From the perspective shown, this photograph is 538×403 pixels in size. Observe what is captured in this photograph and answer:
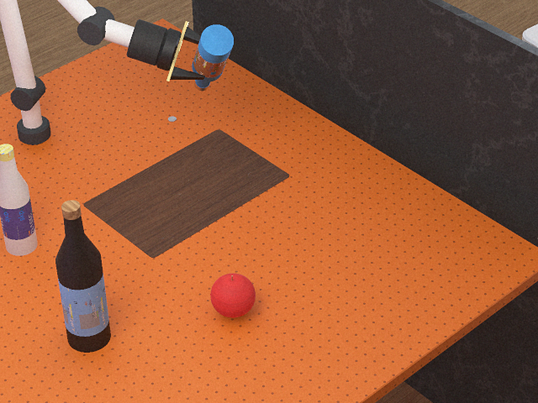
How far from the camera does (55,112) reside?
2.836 meters

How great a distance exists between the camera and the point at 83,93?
2.887 metres

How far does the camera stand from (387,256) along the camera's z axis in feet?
8.100

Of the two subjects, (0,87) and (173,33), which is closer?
(173,33)

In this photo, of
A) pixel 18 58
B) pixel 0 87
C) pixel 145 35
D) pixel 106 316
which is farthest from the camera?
pixel 0 87

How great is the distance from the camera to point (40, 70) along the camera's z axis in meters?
4.298

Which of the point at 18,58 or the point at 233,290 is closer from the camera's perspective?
the point at 233,290

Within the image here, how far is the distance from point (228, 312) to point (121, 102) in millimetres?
730

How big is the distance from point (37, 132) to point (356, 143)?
0.662 metres

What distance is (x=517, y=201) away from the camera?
262.3 centimetres

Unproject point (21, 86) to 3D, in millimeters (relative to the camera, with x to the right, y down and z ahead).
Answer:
(-501, -232, 2666)

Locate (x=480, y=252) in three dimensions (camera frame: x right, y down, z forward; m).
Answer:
(0.397, 0.096, 2.475)

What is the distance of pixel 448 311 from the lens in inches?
92.67

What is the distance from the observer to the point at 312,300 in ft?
7.812

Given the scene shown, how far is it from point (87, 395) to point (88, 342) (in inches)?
4.08

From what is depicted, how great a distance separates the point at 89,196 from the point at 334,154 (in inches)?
20.03

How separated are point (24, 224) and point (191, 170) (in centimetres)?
38.9

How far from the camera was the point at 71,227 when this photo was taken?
6.998 feet

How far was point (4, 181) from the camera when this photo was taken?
93.81 inches

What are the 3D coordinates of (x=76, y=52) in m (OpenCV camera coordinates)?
(-0.638, -0.496, 4.376)

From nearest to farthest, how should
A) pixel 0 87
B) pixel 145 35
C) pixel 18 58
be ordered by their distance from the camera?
pixel 145 35 < pixel 18 58 < pixel 0 87

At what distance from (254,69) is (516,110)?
79.9 centimetres
